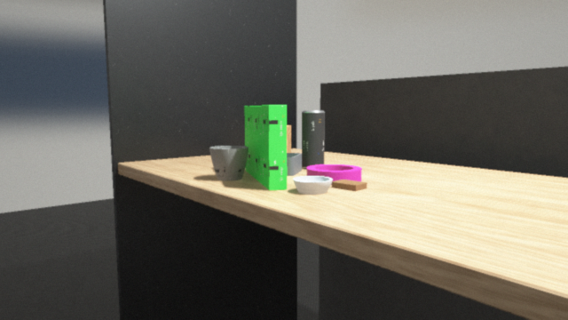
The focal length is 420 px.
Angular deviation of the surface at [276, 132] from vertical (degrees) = 0
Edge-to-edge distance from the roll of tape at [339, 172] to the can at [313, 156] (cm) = 8.3
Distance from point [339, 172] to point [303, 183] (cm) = 11.5
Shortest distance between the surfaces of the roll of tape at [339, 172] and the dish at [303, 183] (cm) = 4.1
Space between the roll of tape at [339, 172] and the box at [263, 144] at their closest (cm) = 6.2
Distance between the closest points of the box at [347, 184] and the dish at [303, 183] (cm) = 1.9
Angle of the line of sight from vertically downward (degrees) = 83
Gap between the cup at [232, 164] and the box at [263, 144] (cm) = 1.1
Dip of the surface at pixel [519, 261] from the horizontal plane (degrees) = 0
